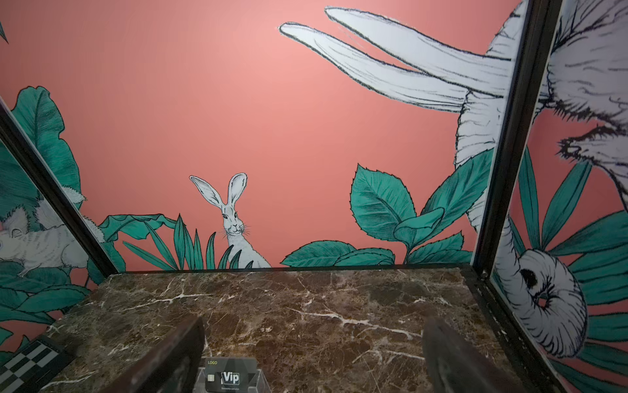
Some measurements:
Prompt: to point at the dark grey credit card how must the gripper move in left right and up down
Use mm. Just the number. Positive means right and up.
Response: -125, -278

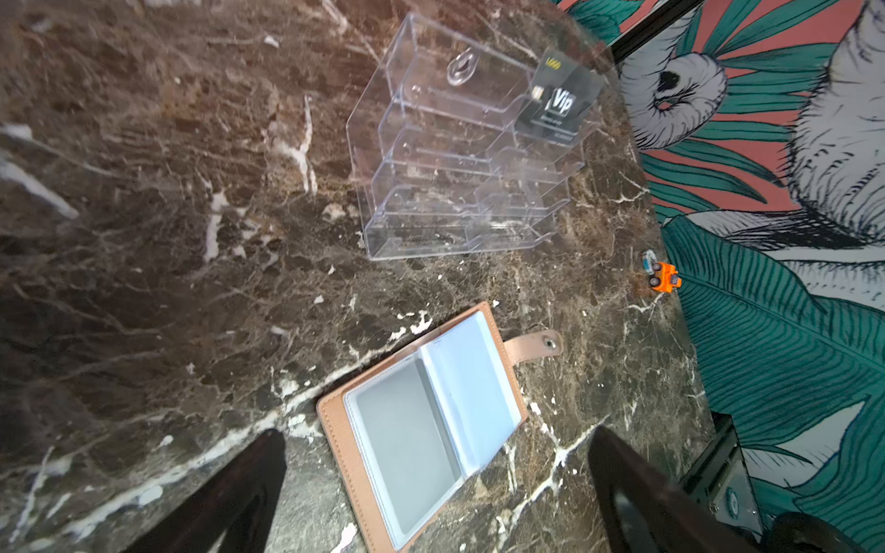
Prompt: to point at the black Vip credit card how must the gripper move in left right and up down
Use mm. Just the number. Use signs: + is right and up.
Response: 105, 97

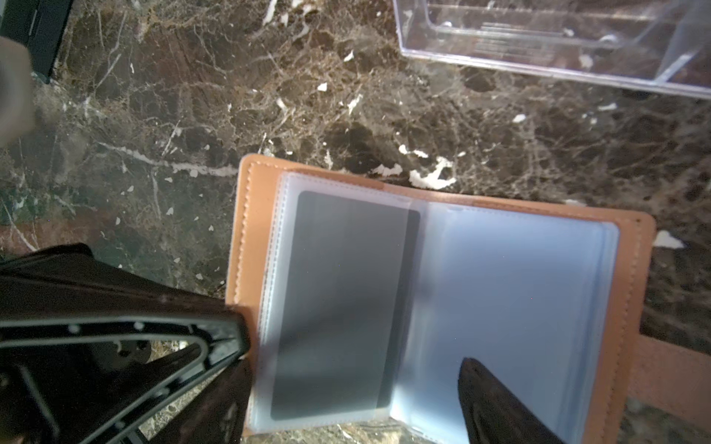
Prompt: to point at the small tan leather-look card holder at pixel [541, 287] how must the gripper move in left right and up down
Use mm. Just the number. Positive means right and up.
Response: 72, 26

